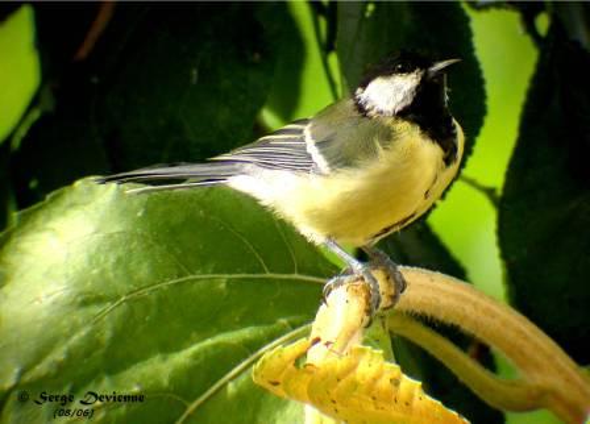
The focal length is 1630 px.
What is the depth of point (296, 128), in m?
0.582
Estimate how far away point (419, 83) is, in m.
0.568
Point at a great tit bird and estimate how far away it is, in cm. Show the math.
Pixel: (345, 165)
Edges: (100, 181), (461, 133)
Apparent size = sqrt((461 - 100)^2 + (181 - 133)^2) = 364 px
True size: about 12.6 cm
Depth = focal length * true size / apparent size = 1630 * 12.6 / 364 = 56.4 cm
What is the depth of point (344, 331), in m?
0.437
